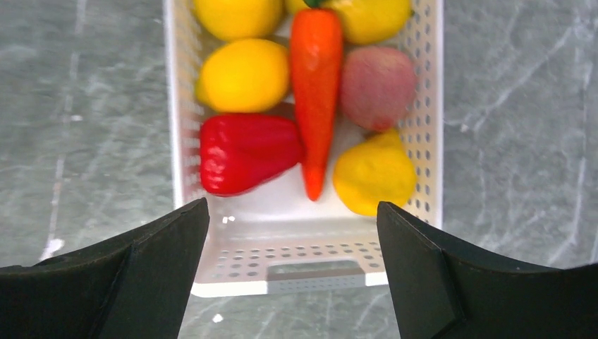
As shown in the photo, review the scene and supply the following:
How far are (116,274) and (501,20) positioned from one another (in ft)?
1.352

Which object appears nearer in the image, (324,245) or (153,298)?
(153,298)

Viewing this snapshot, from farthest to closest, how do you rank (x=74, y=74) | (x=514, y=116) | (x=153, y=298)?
(x=514, y=116)
(x=74, y=74)
(x=153, y=298)

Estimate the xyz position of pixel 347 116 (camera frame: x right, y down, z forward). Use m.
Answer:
(0.040, -0.048, 0.290)

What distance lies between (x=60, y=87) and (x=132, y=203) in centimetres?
12.9

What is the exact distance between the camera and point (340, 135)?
0.316 m

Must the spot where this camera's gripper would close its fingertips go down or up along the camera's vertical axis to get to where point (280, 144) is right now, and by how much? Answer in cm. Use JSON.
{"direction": "up", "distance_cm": 3.9}

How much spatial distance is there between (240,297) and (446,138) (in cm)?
28.0

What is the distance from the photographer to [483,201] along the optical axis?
1.130 ft

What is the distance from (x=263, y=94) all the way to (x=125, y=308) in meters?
0.203

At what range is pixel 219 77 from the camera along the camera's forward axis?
0.807 ft

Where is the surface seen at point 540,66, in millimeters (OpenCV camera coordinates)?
(266, -115, 341)

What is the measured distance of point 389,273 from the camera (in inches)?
4.99

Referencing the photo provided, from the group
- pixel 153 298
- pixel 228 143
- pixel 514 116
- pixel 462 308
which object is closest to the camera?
pixel 462 308

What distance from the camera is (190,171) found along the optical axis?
0.805 feet

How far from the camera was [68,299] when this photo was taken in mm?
61

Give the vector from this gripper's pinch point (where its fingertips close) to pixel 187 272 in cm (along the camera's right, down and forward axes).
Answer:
(-4.1, 2.3, -2.6)

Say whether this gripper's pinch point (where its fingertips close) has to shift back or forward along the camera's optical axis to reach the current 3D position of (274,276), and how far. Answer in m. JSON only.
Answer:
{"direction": "forward", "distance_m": 0.097}

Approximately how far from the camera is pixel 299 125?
27.9 centimetres

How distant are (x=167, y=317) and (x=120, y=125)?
0.251 meters

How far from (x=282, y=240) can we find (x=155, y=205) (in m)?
0.132

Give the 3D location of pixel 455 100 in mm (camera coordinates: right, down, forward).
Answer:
(165, -74, 332)

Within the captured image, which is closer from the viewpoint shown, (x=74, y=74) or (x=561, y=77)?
(x=74, y=74)

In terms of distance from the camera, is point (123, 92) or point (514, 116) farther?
point (514, 116)

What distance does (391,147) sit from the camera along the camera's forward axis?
274mm

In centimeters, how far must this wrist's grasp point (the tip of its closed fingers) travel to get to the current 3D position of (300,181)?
16.8

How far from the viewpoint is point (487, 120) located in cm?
33.8
